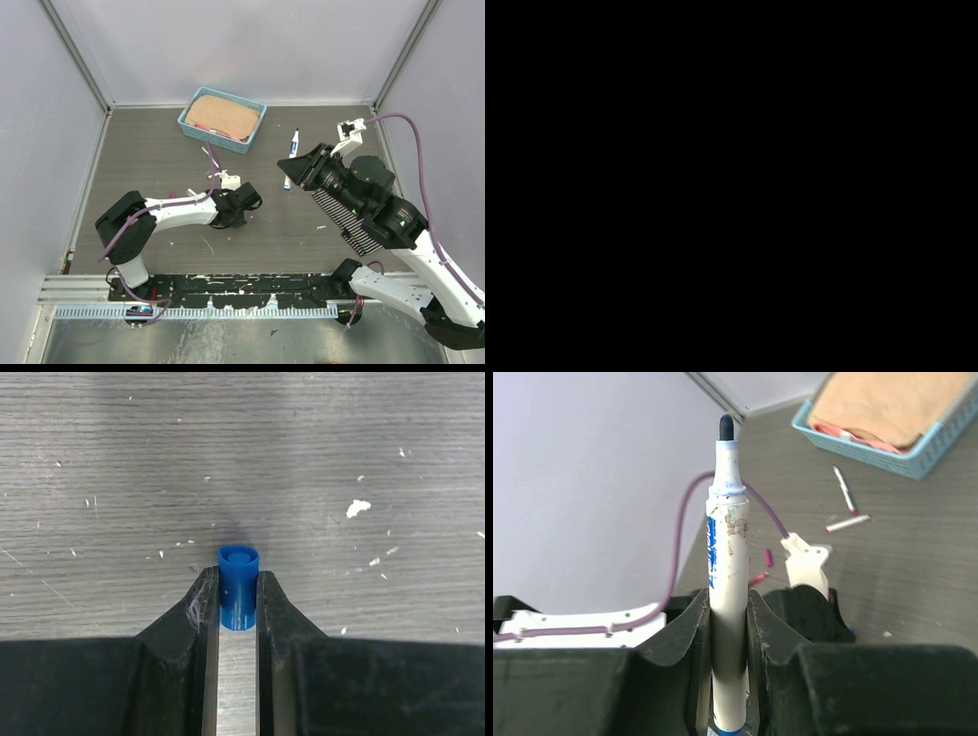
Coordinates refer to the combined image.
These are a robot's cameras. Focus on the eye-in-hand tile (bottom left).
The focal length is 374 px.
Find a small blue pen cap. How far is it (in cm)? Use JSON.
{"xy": [238, 582], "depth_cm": 13.4}
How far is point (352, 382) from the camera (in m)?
0.133
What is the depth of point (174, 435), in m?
0.134
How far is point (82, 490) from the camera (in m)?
0.138
